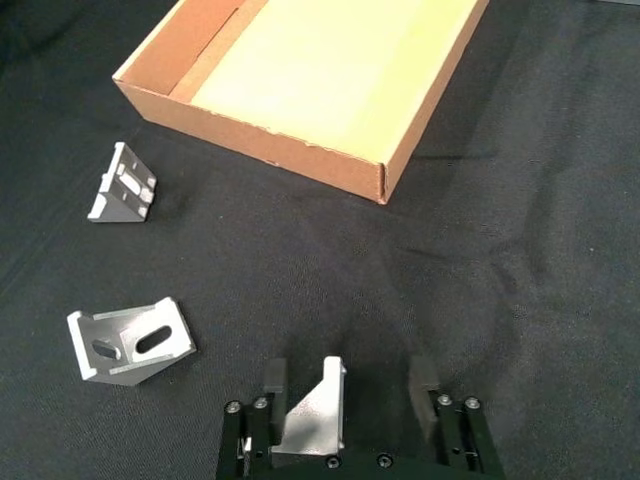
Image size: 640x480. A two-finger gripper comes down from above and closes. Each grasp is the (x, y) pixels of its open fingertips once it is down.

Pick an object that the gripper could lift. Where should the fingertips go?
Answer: [[126, 240], [151, 150]]

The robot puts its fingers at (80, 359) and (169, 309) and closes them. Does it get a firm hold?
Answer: Yes

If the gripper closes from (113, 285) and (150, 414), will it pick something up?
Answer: Yes

